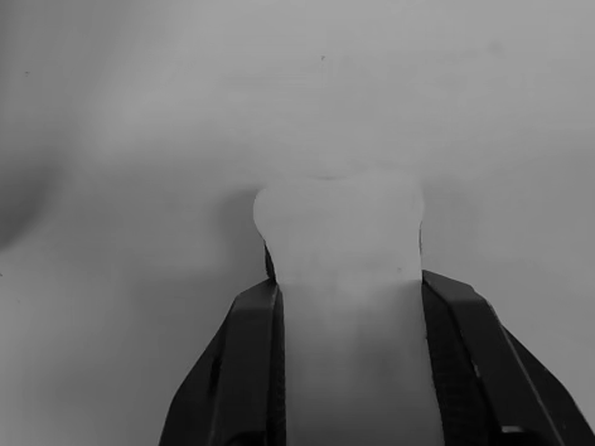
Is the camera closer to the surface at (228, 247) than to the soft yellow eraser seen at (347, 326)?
No.
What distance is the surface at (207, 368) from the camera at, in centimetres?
Approximately 6.9 cm.
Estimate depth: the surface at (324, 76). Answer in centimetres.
Approximately 16.8 cm.
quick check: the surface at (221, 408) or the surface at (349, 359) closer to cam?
The surface at (221, 408).
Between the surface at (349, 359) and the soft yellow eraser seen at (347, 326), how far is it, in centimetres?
Approximately 0.6 cm.
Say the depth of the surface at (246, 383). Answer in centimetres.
Approximately 6.4 cm.
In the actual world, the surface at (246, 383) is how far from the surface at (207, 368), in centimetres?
Approximately 0.7 cm.
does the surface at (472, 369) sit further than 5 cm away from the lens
Yes.
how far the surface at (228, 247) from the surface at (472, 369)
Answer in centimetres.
Approximately 8.5 cm.
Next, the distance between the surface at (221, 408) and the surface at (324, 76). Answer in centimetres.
Approximately 13.0 cm.
